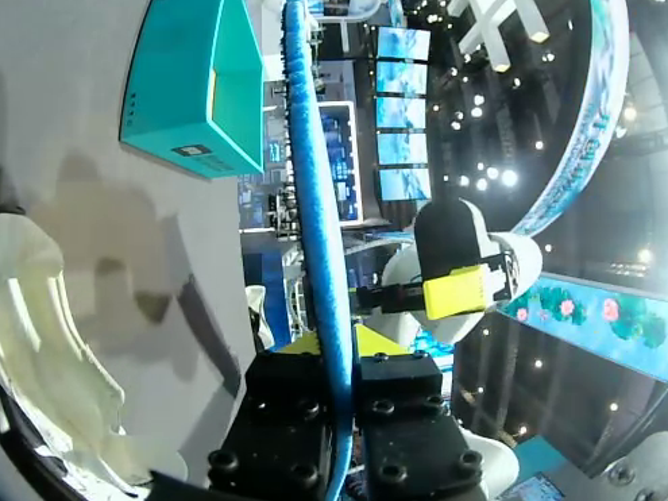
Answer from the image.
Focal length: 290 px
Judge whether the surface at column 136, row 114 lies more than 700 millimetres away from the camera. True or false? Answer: False.
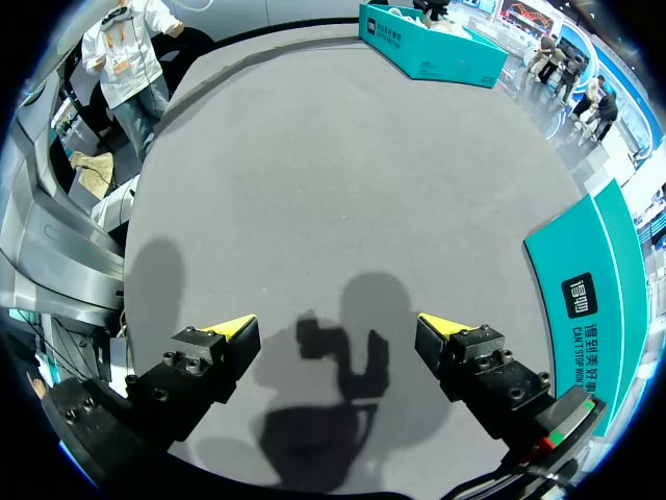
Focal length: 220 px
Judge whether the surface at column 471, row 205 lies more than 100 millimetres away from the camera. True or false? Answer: True.
